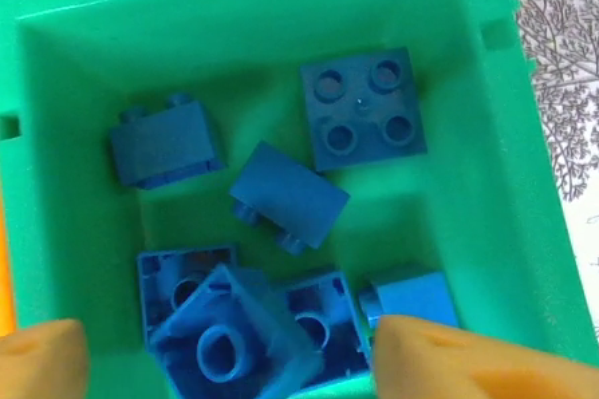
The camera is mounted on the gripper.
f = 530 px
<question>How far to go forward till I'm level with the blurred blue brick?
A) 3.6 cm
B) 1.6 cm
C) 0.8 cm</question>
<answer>A) 3.6 cm</answer>
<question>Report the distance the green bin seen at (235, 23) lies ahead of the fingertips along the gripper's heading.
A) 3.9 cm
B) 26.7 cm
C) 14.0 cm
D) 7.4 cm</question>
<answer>D) 7.4 cm</answer>
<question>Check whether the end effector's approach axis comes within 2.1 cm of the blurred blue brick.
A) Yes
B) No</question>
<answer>B) No</answer>
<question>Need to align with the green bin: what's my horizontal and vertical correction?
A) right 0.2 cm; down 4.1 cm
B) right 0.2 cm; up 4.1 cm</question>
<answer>B) right 0.2 cm; up 4.1 cm</answer>
